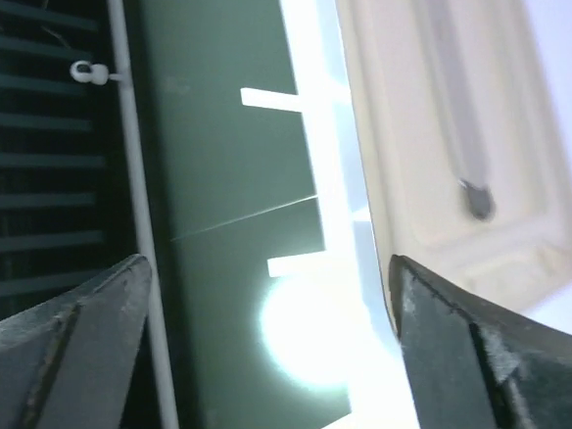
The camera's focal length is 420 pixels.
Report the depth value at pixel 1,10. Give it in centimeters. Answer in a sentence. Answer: In camera coordinates, pixel 1,10 has a depth of 172.1 cm.
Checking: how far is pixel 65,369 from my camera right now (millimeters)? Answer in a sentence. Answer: Relative to the camera, pixel 65,369 sits at a depth of 86 mm.
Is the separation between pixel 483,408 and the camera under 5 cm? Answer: No.
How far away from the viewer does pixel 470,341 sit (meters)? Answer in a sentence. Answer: Looking through the camera, pixel 470,341 is about 0.091 m away.
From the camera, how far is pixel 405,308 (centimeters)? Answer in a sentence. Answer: The depth of pixel 405,308 is 13.5 cm.
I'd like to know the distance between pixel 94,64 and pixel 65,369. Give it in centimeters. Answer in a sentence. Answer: Pixel 94,64 and pixel 65,369 are 211.3 cm apart.
